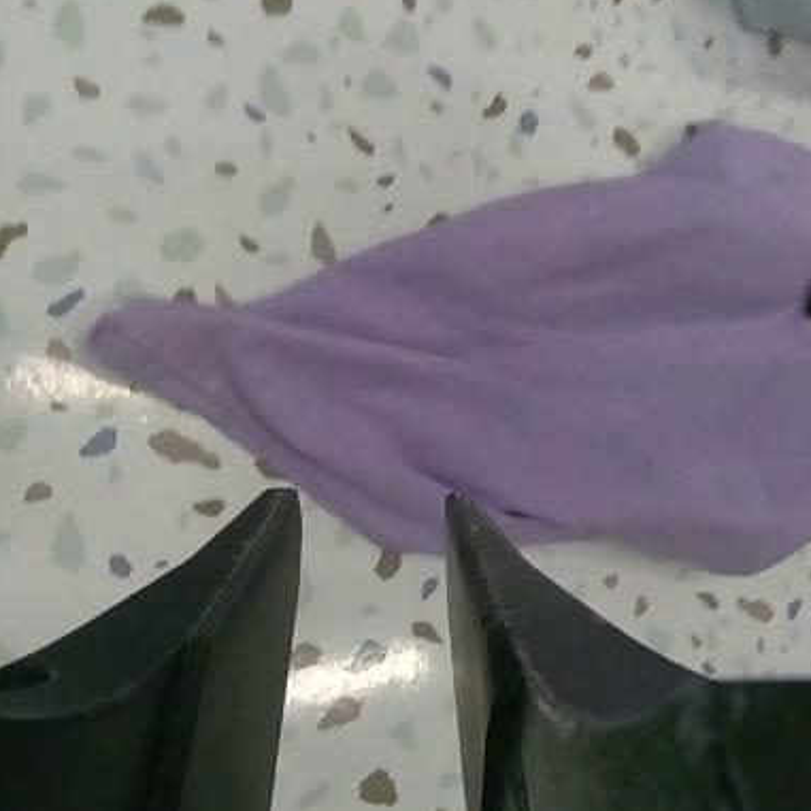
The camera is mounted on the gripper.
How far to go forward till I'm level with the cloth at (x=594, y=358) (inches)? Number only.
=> 8.4
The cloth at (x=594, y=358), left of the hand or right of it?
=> right
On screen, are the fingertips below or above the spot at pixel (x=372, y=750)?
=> above
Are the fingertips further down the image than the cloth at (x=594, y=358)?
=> yes
